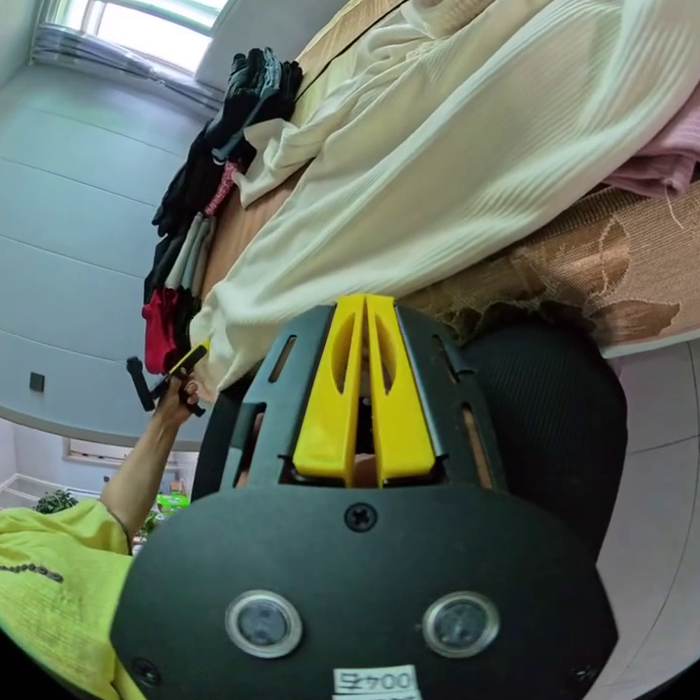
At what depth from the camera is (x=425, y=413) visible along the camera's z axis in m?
0.074

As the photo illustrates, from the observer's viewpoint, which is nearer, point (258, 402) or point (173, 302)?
point (258, 402)

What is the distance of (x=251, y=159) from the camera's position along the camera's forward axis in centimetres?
93.3

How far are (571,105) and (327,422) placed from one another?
0.804 feet

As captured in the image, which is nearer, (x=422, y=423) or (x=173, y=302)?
(x=422, y=423)

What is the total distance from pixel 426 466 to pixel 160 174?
2854mm

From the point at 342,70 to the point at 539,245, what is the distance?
30.78 inches

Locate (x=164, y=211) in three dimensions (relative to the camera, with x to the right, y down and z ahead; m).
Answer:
(-0.984, -0.679, 1.148)

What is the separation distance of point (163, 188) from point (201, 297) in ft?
5.445

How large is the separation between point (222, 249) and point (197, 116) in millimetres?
2436

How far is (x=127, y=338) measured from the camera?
1.653 meters

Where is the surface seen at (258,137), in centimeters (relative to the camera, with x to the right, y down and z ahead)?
(-35.0, -75.5, 78.9)

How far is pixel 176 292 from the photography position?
3.336 ft

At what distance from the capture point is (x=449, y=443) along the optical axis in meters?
0.067

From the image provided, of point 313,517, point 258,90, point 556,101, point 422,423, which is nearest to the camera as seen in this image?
point 313,517

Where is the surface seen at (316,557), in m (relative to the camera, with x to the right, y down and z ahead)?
(-0.007, 0.039, 0.045)

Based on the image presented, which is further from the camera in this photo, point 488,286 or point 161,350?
point 161,350

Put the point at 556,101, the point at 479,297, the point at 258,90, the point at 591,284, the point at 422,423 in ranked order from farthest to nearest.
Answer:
1. the point at 258,90
2. the point at 479,297
3. the point at 591,284
4. the point at 556,101
5. the point at 422,423

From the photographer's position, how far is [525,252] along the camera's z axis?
0.181 metres

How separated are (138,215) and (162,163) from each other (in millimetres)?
581

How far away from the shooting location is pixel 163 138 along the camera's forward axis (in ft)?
5.774

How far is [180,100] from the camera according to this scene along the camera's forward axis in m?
1.721

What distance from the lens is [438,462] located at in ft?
0.214
